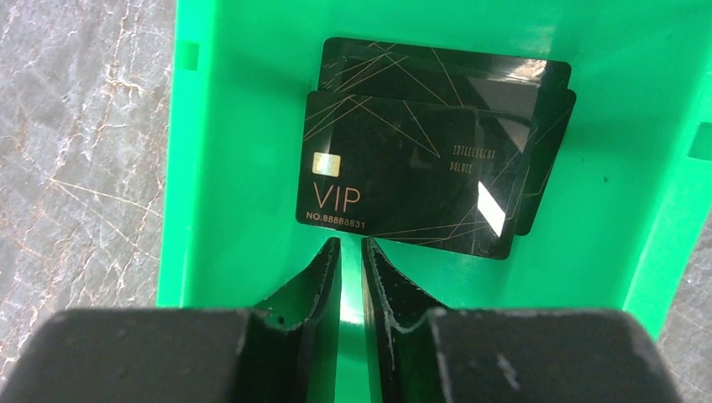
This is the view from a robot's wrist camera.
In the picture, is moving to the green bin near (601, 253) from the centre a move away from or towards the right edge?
towards

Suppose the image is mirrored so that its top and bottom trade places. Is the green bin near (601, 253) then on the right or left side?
right

